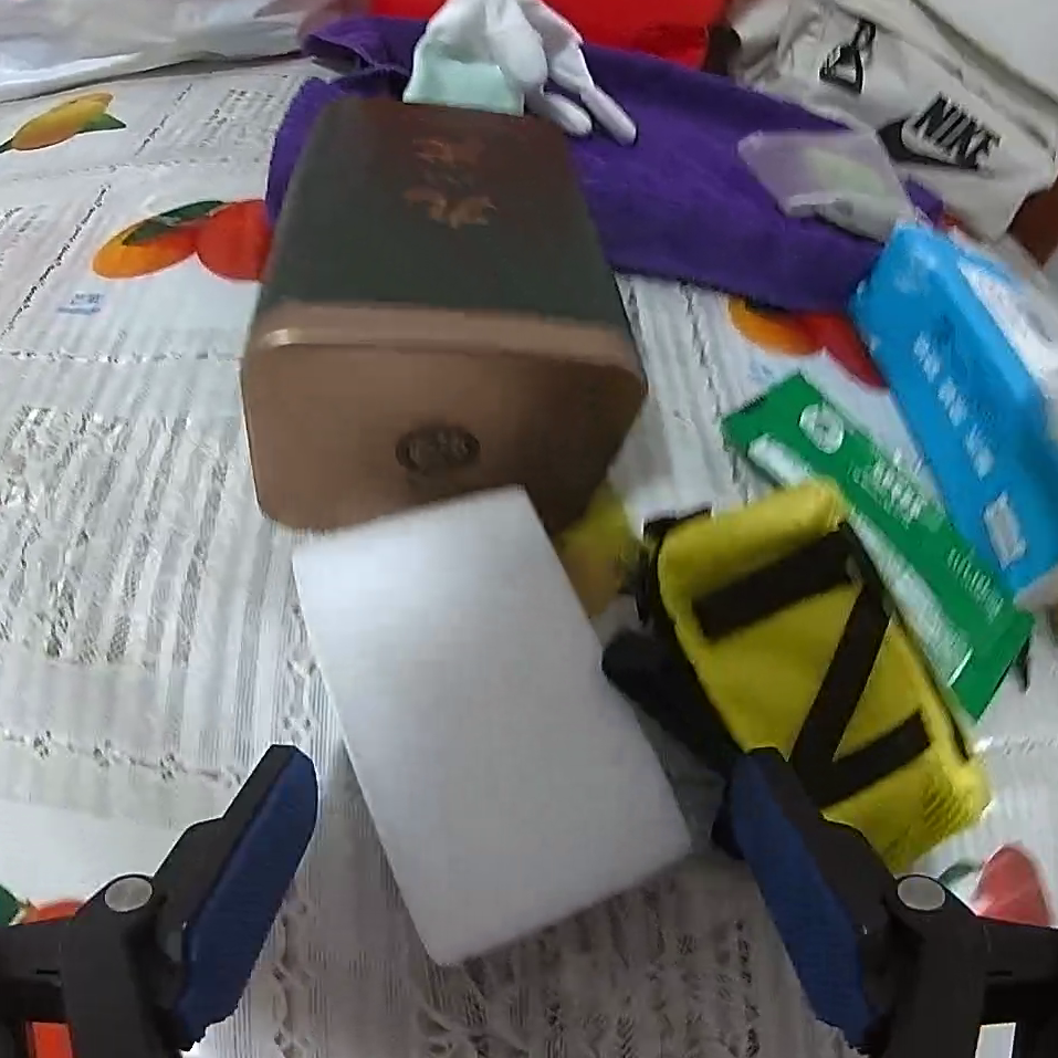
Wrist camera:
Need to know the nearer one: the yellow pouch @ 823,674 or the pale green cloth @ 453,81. yellow pouch
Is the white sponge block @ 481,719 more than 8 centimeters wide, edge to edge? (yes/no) No.
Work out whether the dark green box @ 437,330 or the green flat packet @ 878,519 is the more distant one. green flat packet
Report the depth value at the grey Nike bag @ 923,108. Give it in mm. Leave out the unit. 344
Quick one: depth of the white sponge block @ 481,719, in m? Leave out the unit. 0.116
